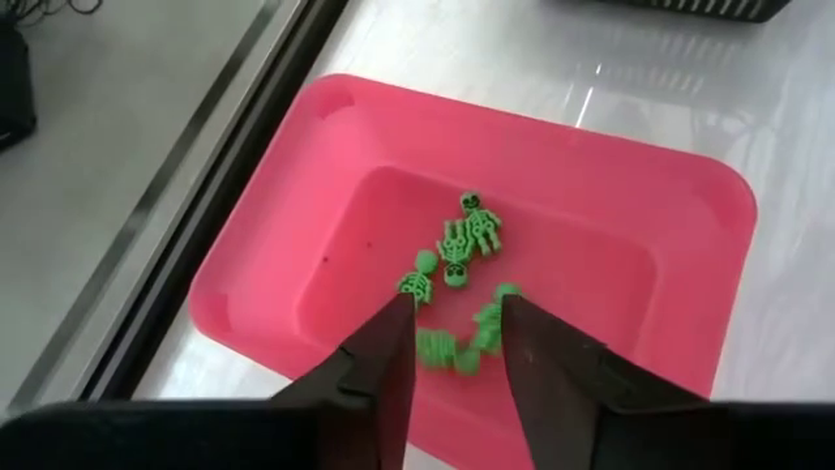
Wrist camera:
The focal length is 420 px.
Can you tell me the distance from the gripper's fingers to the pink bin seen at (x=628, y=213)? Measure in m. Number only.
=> 0.117
